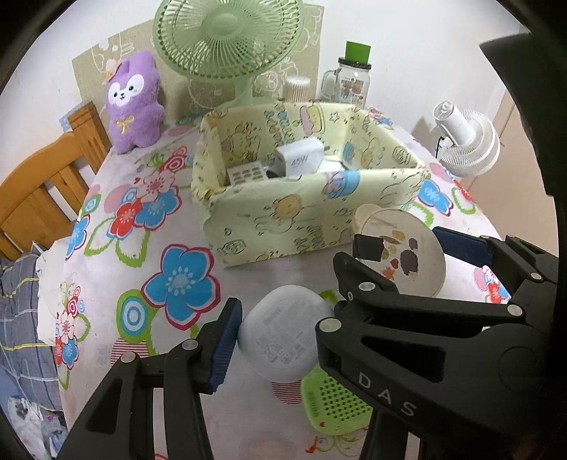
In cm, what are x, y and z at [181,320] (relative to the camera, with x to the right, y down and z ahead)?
(-9.7, 6.8, 17.8)

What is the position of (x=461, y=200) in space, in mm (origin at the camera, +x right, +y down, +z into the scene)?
(310, -83, 287)

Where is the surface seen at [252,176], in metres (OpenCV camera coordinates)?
(-0.039, -0.083, 0.242)

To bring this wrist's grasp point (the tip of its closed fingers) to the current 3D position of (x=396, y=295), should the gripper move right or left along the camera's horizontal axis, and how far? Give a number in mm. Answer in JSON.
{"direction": "right", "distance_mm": 42}

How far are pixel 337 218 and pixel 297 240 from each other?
0.040 m

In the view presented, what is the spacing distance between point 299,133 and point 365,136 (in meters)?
0.083

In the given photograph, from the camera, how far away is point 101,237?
225 mm

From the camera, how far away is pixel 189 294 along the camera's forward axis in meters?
0.192

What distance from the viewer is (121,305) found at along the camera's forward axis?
0.585 ft

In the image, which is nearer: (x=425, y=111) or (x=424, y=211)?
(x=424, y=211)

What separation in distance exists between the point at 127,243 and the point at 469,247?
0.342 metres

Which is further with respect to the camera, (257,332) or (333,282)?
(333,282)

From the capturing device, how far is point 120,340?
0.521ft

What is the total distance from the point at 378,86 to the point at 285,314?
0.706 meters

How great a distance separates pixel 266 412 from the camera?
13.9 cm

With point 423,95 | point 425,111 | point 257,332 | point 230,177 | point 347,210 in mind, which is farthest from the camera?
point 425,111

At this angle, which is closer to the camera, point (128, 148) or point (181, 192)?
point (181, 192)

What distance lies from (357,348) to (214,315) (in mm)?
157

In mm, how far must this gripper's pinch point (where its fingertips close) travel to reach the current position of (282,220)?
62

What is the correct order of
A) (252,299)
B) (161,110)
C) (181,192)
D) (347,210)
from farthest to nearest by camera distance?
(161,110) → (181,192) → (252,299) → (347,210)

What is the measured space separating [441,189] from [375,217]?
0.273 meters

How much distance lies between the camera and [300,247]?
202mm

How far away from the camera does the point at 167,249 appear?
0.716 ft

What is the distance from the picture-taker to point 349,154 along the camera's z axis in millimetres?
268

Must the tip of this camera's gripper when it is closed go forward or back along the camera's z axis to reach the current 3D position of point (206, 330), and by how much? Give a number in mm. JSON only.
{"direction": "back", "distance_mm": 47}

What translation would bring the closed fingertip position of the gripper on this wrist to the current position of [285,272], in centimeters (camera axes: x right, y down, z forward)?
(0.0, -1.1, 7.8)

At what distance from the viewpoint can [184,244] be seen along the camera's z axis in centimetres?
22.3
